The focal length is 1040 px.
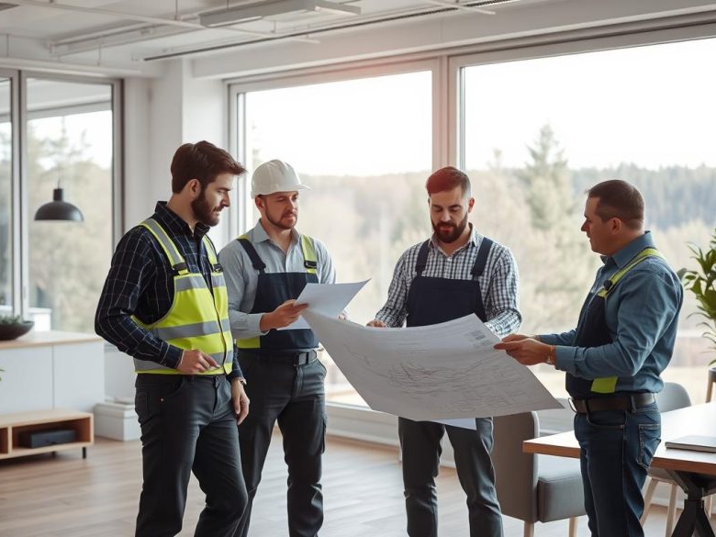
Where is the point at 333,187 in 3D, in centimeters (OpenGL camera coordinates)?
(-20, 66, -853)

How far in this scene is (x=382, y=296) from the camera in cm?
818

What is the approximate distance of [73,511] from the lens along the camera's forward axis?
6.00m

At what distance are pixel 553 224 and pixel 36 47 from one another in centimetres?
456

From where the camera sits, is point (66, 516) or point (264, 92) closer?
point (66, 516)

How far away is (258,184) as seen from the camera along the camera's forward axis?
3.99 meters

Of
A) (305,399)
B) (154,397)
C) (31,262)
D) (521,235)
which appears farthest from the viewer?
(31,262)

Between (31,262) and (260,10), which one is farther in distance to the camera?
(31,262)

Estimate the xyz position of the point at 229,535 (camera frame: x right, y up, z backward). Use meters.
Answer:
(-0.43, -0.89, -3.52)

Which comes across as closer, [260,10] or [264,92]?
[260,10]

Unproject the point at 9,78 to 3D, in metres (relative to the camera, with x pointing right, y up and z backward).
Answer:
(-2.84, 1.55, -8.65)

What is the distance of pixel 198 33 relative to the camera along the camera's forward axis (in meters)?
8.02

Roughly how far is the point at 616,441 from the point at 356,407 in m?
5.23

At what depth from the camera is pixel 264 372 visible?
4.00 m

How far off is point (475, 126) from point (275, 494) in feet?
9.57

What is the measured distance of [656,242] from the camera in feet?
20.8

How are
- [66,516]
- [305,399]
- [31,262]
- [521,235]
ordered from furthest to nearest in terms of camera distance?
1. [31,262]
2. [521,235]
3. [66,516]
4. [305,399]

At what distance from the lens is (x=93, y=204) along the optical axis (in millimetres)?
9207

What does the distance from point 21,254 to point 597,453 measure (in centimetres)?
674

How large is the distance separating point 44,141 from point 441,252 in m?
5.69

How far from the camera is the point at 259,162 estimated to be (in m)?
9.08

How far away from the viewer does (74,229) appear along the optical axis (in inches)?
359

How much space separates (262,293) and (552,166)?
3.42m
